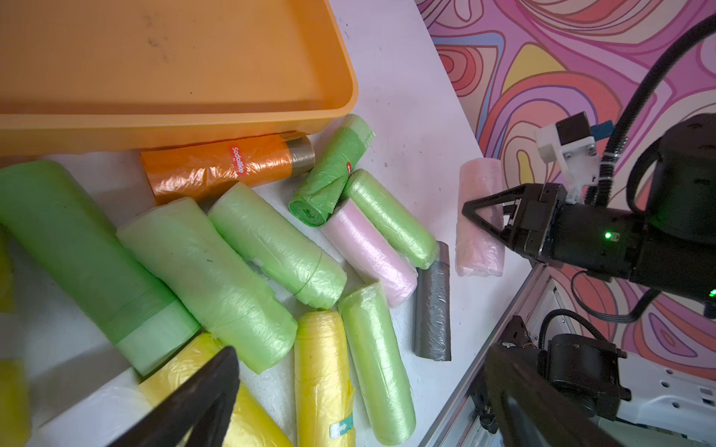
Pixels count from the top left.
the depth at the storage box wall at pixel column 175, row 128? The storage box wall at pixel column 175, row 128 sits about 18.3 cm away.
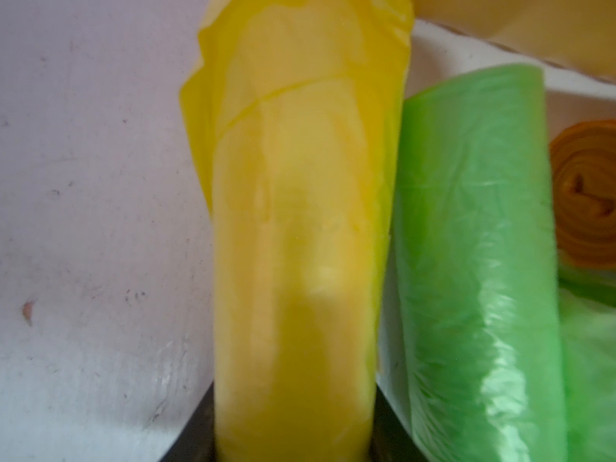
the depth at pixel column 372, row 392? Pixel column 372, row 392 sits about 6.0 cm away.
